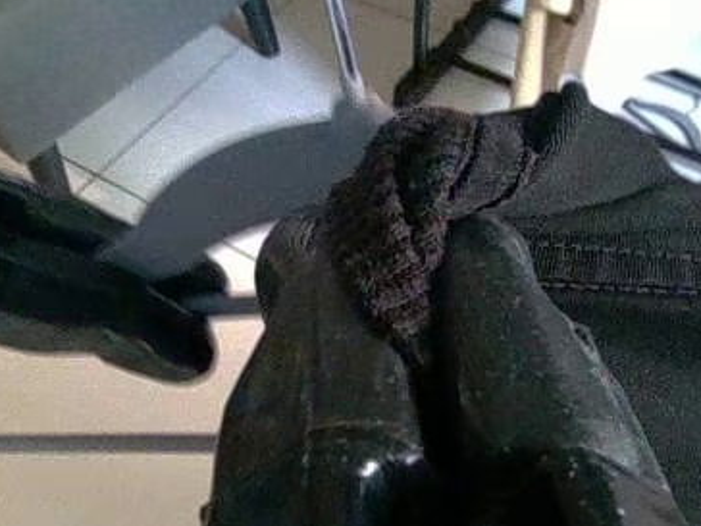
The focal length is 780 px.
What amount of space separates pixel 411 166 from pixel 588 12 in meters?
0.719

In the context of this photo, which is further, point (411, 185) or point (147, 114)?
point (147, 114)

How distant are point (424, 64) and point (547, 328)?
1100mm

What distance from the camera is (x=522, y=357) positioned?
0.062 meters

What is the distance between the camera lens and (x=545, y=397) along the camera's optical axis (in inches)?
2.37

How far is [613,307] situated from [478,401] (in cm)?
6.2

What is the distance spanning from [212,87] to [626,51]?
2.127 feet

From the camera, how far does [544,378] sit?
6.1 centimetres

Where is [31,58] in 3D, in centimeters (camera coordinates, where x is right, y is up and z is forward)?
(-36.9, 23.6, 88.8)

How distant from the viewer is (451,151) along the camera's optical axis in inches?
3.12

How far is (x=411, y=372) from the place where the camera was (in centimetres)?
6.4

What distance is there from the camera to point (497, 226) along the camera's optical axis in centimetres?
7.6

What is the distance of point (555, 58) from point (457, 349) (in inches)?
31.48

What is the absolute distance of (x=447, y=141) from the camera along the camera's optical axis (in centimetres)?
7.9

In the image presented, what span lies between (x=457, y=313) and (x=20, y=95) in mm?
949

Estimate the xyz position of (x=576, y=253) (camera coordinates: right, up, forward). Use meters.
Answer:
(0.034, 0.001, 0.113)

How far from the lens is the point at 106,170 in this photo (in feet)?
3.661

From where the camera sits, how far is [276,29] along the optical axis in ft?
4.180

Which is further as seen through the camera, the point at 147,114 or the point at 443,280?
the point at 147,114

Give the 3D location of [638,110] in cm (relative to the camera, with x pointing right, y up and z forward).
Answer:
(43.2, 22.8, 113.9)
